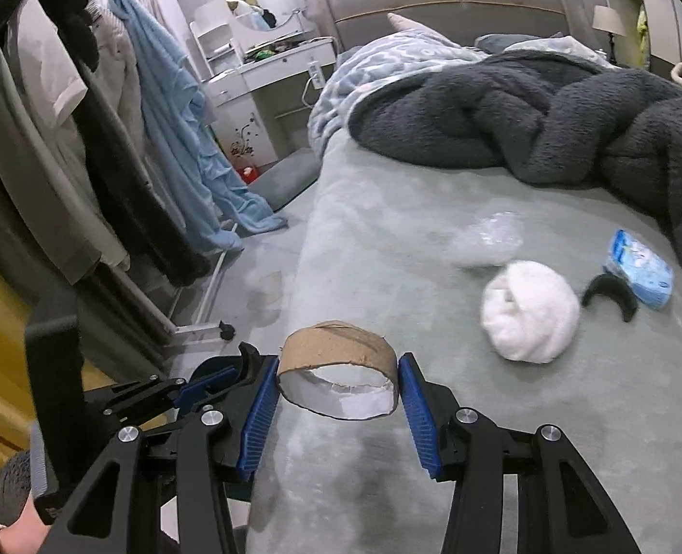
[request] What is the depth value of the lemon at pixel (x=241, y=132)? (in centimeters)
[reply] Not in frame.
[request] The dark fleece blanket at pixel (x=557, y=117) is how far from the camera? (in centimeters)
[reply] ~23.4cm.
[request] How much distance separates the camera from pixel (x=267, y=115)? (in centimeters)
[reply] ~149.8cm.
